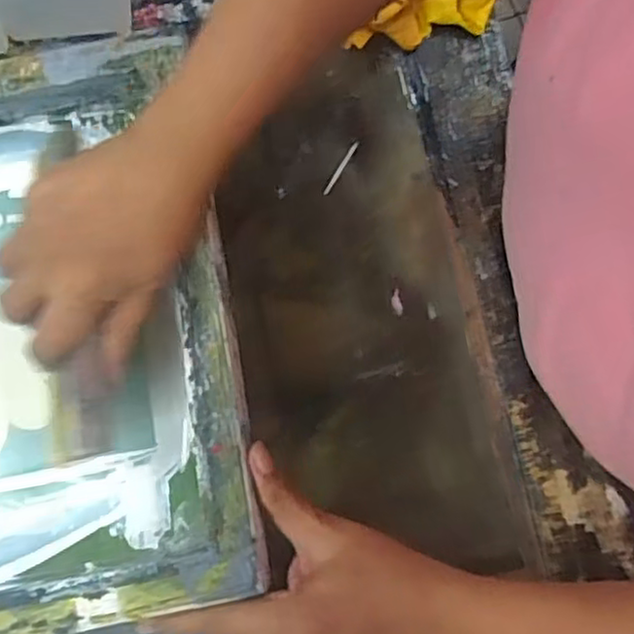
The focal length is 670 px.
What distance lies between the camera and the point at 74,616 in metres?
0.37

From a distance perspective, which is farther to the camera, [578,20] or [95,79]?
[95,79]

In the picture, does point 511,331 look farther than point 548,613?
Yes

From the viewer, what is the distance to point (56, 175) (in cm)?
35.3

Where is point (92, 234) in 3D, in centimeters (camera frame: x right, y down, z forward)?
(-11.6, -4.3, 34.1)

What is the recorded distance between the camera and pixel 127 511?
1.365 ft

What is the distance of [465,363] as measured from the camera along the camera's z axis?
0.59 meters

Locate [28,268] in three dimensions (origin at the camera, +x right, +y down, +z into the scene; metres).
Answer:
(-0.150, -0.026, 0.343)

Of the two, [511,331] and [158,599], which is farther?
[511,331]

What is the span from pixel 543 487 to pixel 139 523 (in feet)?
0.83

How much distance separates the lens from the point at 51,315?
13.54 inches

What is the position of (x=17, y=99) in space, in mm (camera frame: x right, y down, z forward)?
(-204, -148, 437)

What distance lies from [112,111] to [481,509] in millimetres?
417

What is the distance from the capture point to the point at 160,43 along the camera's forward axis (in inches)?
16.97

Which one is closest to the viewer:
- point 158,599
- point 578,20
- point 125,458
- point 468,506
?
point 578,20

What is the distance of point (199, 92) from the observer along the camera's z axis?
0.34 metres

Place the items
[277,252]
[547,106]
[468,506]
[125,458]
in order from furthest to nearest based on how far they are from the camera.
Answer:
[277,252] → [468,506] → [125,458] → [547,106]

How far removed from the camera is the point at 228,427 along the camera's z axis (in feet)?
1.26

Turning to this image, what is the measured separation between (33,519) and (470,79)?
16.92 inches

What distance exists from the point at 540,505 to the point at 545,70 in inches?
10.78

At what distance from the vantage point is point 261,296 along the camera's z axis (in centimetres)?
82.4

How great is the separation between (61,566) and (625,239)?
1.171 feet
